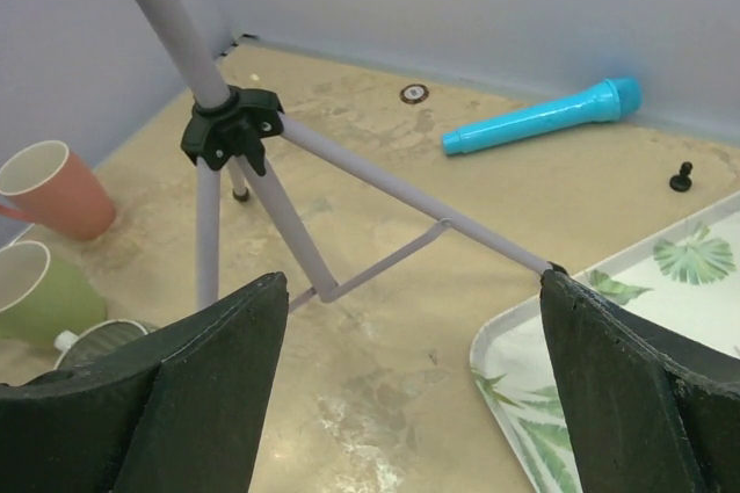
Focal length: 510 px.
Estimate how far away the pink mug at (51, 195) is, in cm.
58.0
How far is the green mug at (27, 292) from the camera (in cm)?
47.4
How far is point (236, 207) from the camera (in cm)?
60.9
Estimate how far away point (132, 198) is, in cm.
64.7
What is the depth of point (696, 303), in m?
0.437
